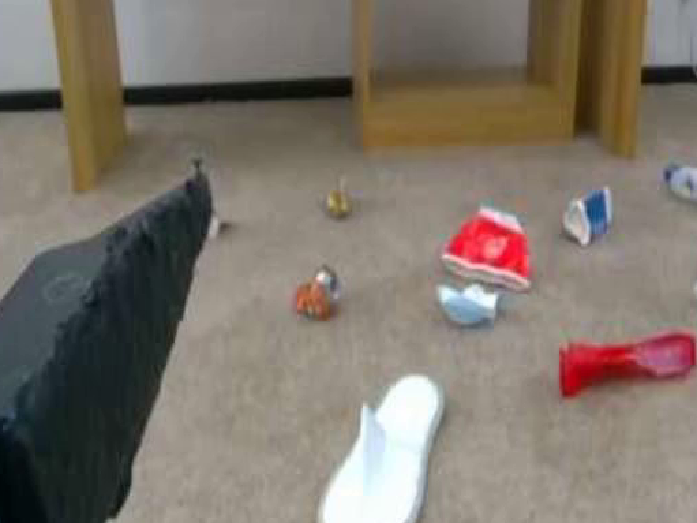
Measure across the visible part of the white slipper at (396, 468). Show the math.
Real span ~ 9.5 cm
Edge pixels: (350, 449), (424, 481)
Apparent span = sqrt((424 - 350)**2 + (481 - 449)**2) = 81 px
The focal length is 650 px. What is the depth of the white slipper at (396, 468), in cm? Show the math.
Depth = focal length * real span / apparent span = 650 * 9.5 / 81 = 76.2 cm
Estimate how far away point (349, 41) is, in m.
2.098
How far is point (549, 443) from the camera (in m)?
0.826
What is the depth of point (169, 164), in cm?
162.0
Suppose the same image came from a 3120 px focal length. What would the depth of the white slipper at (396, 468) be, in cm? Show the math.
Depth = focal length * real span / apparent span = 3120 * 9.5 / 81 = 365.9 cm
